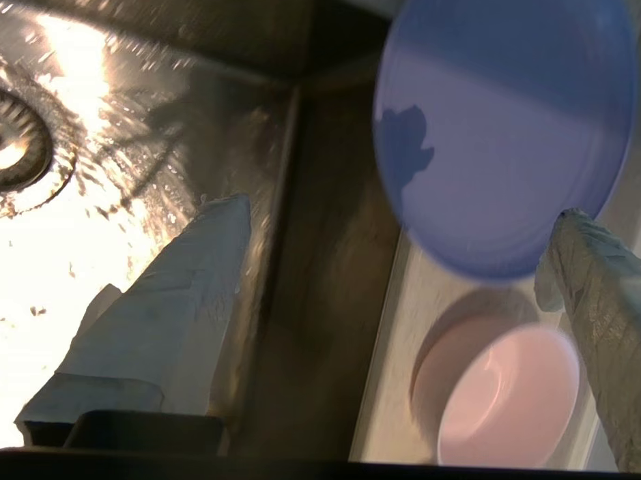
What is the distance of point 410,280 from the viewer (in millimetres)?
275

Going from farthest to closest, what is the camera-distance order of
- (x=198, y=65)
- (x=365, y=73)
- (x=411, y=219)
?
(x=198, y=65) → (x=365, y=73) → (x=411, y=219)

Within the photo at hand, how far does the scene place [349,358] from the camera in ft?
1.066

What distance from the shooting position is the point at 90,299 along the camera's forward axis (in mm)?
418

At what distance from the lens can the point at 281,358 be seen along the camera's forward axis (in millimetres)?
433

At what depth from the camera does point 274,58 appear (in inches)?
15.12

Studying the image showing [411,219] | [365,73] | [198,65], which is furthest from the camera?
[198,65]

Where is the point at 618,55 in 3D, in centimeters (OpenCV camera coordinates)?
(19.2, -11.9, 26.3)

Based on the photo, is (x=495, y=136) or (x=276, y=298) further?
(x=276, y=298)

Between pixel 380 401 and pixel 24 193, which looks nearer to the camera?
pixel 380 401

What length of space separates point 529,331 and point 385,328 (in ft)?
0.302

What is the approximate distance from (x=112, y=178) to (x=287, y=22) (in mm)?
211

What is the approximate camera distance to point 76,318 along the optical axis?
0.416 meters

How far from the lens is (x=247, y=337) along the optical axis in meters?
0.478

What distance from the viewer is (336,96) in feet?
1.248

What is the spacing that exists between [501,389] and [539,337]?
0.072 m

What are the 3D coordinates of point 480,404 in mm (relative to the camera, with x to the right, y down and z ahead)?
(121, 125, 321)

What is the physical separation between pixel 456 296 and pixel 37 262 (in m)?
0.351

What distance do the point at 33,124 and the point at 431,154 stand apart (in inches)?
12.79

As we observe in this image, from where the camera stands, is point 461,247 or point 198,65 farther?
point 198,65

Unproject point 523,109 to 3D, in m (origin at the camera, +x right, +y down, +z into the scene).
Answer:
(0.129, -0.083, 0.267)

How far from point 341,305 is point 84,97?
277 mm

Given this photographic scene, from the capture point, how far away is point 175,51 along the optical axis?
39.9 cm
